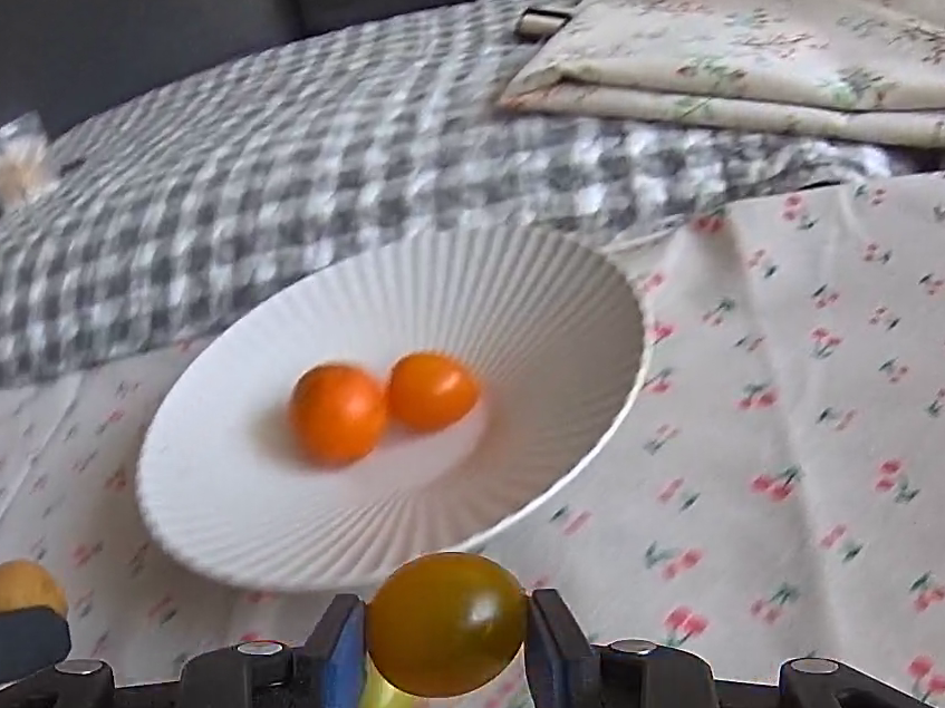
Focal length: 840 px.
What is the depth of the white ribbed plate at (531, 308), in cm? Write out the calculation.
Physical size ≈ 20.8 cm
Edge pixels: (140, 507), (643, 313)
Size in the image = sqrt((643 - 140)^2 + (507 - 313)^2) = 539 px
Depth = focal length * physical size / size in the image = 840 * 20.8 / 539 = 32.4 cm
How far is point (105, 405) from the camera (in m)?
0.474
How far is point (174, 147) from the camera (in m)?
0.623
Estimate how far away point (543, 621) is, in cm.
12.1
